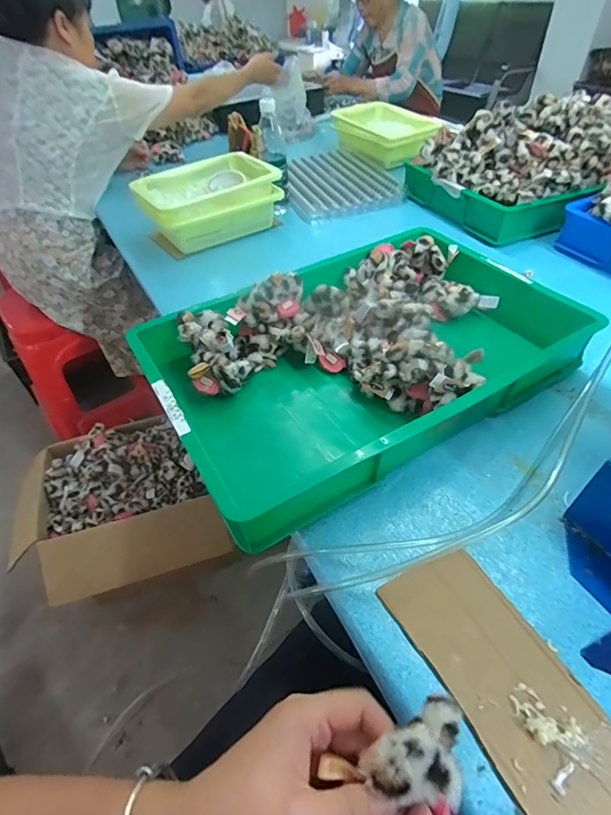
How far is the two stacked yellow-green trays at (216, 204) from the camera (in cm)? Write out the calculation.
Opposite edges: (146, 215), (281, 171)
Actual size: about 31.1 cm
Size in pixels = sqrt((281 - 146)^2 + (215 - 171)^2) = 142 px
Focal length: about 430 px
Depth = focal length * actual size / size in pixels = 430 * 31.1 / 142 = 94.2 cm
